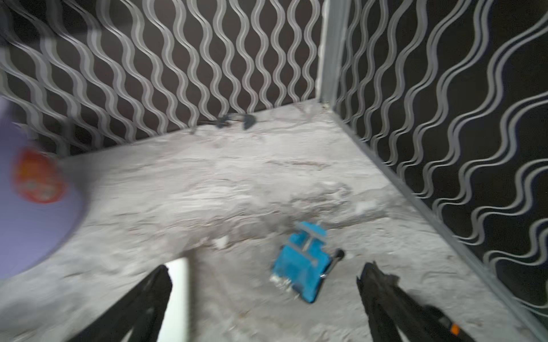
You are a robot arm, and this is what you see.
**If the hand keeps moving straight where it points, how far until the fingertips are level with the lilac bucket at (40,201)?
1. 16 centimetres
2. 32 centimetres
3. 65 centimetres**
1

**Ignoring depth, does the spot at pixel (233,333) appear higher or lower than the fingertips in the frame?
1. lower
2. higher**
1

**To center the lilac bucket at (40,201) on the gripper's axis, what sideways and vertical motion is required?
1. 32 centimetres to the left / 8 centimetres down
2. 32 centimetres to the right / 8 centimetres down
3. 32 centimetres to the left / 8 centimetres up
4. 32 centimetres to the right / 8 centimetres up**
1

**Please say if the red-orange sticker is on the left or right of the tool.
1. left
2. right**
1

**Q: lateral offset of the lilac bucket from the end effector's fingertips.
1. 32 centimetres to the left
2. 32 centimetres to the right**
1

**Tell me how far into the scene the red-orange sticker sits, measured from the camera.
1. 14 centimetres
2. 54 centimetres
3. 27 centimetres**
3

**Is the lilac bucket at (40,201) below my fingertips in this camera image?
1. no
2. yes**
1

